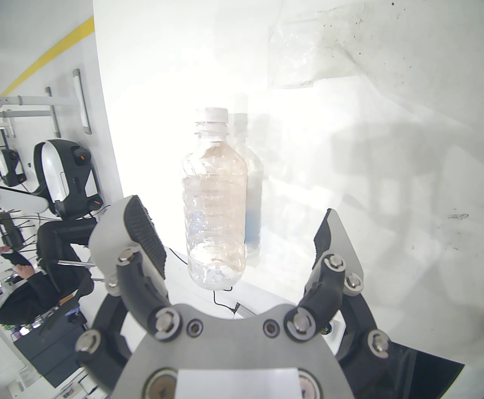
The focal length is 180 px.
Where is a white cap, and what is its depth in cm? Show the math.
Position in the image: (210, 114)
Endpoints: (197, 114), (227, 115)
Span in pixels = sqrt((227 - 197)^2 + (115 - 114)^2) = 30 px
Physical span ≈ 2.5 cm
Distance from the camera = focal length * physical span / span in pixels = 180 * 2.5 / 30 = 15.0 cm
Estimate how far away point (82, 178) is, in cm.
145.6
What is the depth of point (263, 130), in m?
0.171
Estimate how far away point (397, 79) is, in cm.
11.3
